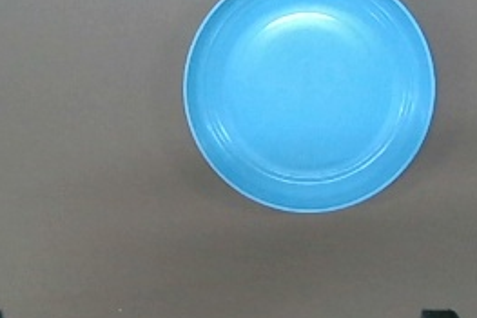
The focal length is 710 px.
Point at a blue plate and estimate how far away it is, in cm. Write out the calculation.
Location: (309, 66)
Edge pixels: (221, 176), (397, 0)
Size in pixels = √((397 - 221)² + (176 - 0)²) = 249 px
Real size ≈ 19.8 cm
Depth = focal length × real size / size in pixels = 710 × 19.8 / 249 = 56.5 cm
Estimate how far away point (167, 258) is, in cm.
59.9
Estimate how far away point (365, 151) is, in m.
0.57
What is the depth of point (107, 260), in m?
0.60
